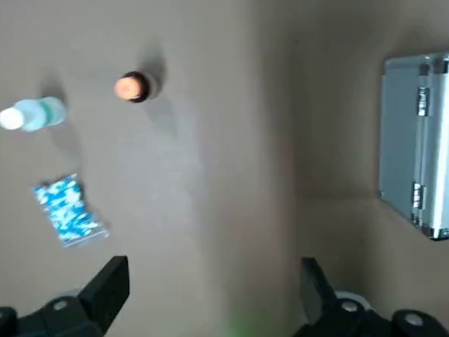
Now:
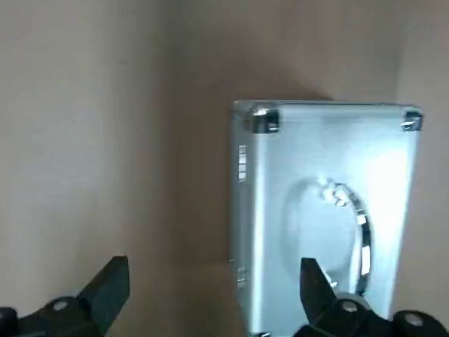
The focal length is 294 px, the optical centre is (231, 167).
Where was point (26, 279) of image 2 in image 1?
[212, 220]
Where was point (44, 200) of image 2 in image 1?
[226, 156]
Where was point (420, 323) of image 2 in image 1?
on the gripper
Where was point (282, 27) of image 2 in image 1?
out of view
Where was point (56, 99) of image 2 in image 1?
[238, 76]
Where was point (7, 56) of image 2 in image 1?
[204, 47]
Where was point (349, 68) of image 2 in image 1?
out of view
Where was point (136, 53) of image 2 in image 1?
[299, 31]
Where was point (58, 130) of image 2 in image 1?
[238, 99]
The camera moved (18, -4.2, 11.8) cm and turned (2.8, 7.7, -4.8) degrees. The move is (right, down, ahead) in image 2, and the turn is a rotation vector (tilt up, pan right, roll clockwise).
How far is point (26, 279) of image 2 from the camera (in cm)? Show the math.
Same point in image 1: (212, 220)
Lens distortion: small
With the camera's turn undone = (212, 220) rotated by (-2.8, -7.7, 4.8) degrees = (166, 233)
Disparity in x = 166 - 26 = 140 px
Pixels from centre = 166 - 231 = -65 px
Depth = (focal length * move right - pixels from centre * move ahead) / disparity = (294 * 18 - (-65) * 11.8) / 140 = (5292 - (-767)) / 140 = 6059 / 140 = 43.3 cm
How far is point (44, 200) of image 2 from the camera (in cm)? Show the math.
Same point in image 1: (226, 156)
Lens distortion: small
With the camera's turn undone = (226, 156) rotated by (-2.8, -7.7, 4.8) degrees = (187, 168)
Disparity in x = 187 - 44 = 143 px
Pixels from centre = 187 - 231 = -44 px
Depth = (focal length * move right - pixels from centre * move ahead) / disparity = (294 * 18 - (-44) * 11.8) / 143 = (5292 - (-519.2)) / 143 = 5811.2 / 143 = 40.6 cm
